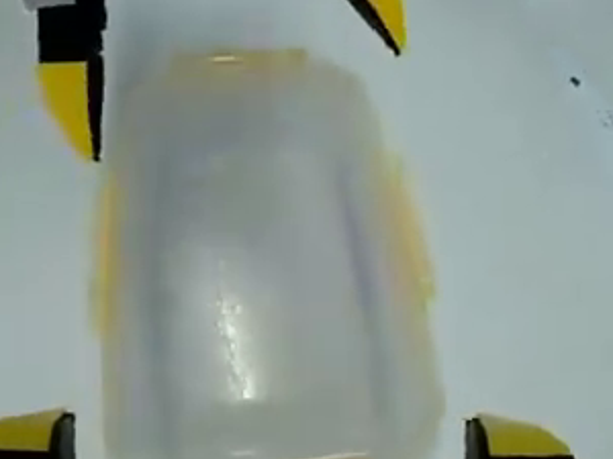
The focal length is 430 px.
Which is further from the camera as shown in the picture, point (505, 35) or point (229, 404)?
point (505, 35)

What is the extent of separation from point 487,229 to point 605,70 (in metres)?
0.273

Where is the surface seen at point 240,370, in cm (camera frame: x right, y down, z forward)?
(-3.0, 6.6, 19.2)

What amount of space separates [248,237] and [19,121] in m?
0.184

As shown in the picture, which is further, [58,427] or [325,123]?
[325,123]

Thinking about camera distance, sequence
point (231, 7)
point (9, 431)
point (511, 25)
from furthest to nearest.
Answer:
point (511, 25) → point (231, 7) → point (9, 431)

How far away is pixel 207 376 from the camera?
0.189 meters

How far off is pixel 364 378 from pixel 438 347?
41 mm

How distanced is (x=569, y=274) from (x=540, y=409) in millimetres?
85

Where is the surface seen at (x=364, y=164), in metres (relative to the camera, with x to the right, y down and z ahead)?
(0.034, -0.038, 0.249)

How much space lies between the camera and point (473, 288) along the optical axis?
8.73 inches

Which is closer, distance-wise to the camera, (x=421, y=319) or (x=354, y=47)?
(x=421, y=319)

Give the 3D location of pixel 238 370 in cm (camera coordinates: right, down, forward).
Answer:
(-3.1, 6.6, 19.2)

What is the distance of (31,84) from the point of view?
25.8 cm

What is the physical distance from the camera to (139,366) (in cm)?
18.7

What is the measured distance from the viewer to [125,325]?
194 millimetres

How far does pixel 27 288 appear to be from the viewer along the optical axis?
19.5 centimetres

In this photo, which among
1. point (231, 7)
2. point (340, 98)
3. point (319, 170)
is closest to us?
point (319, 170)

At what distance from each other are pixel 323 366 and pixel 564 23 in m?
0.427

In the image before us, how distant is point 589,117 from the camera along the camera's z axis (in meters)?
0.299

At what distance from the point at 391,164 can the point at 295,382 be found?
0.136 m

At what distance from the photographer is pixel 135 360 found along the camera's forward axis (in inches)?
7.39

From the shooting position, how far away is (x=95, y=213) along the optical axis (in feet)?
0.717
